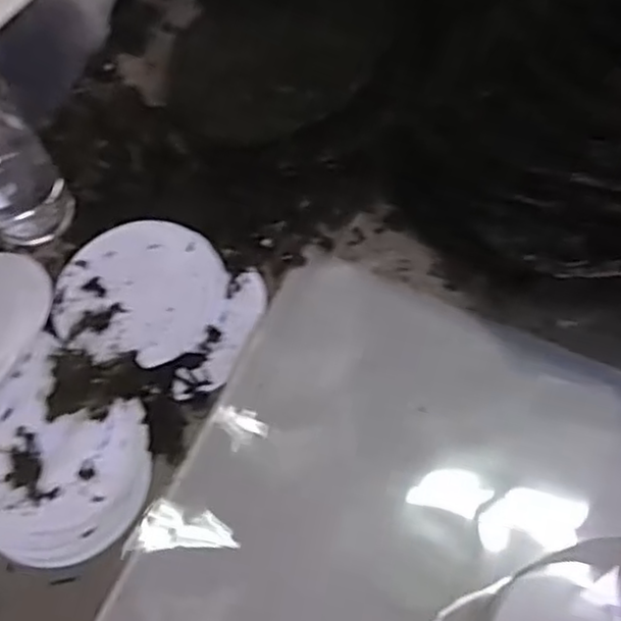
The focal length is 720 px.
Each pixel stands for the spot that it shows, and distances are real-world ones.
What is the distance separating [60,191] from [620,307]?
459mm

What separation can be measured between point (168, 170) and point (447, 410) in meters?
0.31

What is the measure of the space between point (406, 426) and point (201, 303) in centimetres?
18.3

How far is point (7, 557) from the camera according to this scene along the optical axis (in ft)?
1.59

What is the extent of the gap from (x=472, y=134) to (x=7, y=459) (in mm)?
403

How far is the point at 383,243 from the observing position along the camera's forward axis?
1.913 ft

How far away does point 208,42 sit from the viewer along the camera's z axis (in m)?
0.66

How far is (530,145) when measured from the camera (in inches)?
19.51

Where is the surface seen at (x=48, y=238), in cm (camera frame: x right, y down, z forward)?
(-22.3, -6.1, 62.5)

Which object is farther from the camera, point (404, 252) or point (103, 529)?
point (404, 252)

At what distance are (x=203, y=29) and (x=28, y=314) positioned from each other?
12.13 inches

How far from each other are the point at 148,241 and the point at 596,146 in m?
0.34

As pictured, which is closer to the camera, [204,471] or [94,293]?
[204,471]

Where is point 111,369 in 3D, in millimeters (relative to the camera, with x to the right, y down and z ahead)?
(-145, 44, 529)

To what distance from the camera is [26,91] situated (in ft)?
2.11

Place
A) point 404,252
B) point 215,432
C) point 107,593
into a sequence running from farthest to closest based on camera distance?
point 404,252 > point 215,432 > point 107,593

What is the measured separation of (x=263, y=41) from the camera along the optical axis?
64.0cm

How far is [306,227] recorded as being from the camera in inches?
23.55

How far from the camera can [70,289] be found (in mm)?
571

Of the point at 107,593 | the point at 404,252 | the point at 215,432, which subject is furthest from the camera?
the point at 404,252

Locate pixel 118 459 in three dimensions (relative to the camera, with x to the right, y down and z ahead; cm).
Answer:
(-13.6, 10.6, 50.8)

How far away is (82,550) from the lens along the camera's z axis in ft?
1.58

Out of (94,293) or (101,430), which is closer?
(101,430)
